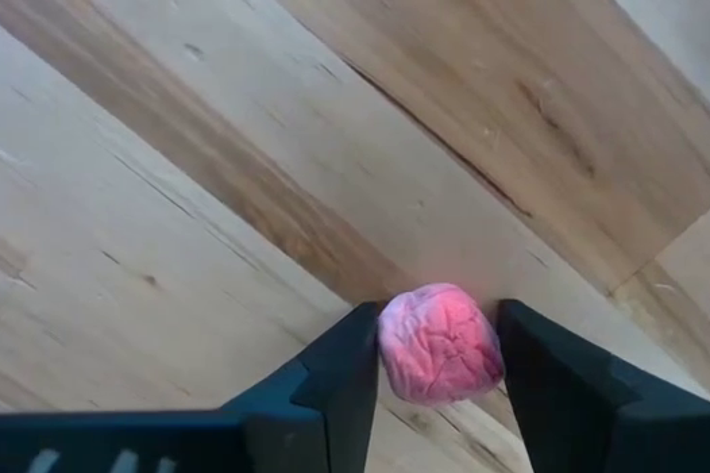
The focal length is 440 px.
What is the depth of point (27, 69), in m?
0.090
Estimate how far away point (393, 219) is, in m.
0.096
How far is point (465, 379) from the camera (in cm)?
8.9
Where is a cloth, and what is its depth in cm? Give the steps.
Pixel: (436, 333)
Edges: (419, 287), (457, 400)
Size in pixels = √((457 − 419)² + (400 − 287)²) = 119 px
Actual size ≈ 2.5 cm
Distance = focal length × actual size ÷ size in pixels = 440 × 2.5 ÷ 119 = 9.2 cm
